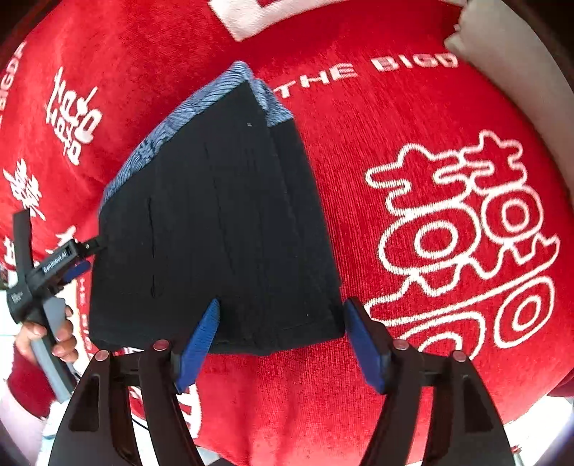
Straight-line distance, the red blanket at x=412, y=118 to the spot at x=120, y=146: four hundred millimetres.
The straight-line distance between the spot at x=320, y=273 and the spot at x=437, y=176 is one hundred fifteen millimetres.
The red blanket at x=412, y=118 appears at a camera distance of one hundred forty-two millimetres.
